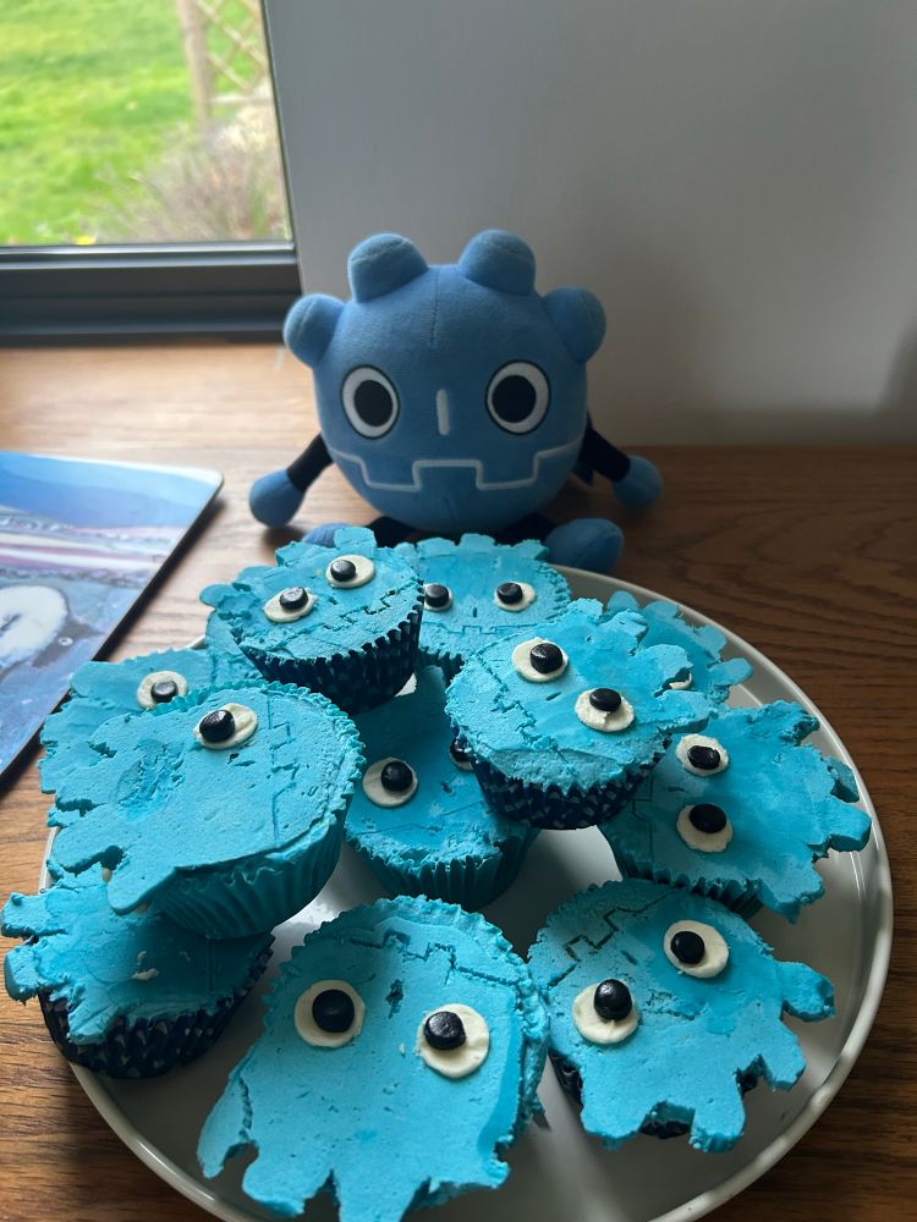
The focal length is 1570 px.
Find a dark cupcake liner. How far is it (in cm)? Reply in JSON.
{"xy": [148, 1034], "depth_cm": 43.3}
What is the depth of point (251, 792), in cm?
44.5
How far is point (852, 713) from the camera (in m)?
0.555
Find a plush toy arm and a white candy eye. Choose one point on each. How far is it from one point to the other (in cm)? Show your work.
Plush toy arm: pixel (287, 485), depth ≈ 63.8 cm
White candy eye: pixel (454, 1040), depth ≈ 41.2 cm
Gap across the image ≈ 17.7 cm
Depth gap = 63.8 − 41.2 = 22.6 cm
Total distance = √(gap across the image² + depth gap²) = √(17.7² + 22.6²) = 28.7 cm
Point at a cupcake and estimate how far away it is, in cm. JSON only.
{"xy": [215, 805], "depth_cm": 44.1}
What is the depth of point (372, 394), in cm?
56.4
